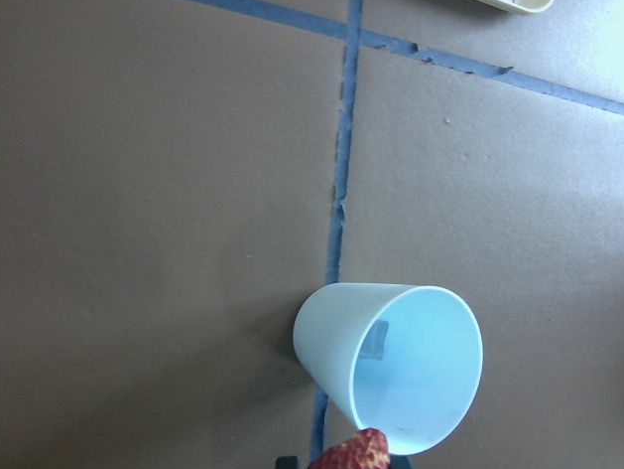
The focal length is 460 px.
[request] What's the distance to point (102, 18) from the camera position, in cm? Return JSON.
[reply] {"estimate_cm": 21.9}
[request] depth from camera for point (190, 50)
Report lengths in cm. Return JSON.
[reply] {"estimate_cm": 23.8}
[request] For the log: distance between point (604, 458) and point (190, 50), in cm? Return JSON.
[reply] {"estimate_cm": 47.8}
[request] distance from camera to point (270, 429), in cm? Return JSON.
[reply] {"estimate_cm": 26.8}
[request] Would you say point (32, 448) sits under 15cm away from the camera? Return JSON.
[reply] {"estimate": false}
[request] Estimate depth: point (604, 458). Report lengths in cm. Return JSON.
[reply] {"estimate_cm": 41.6}
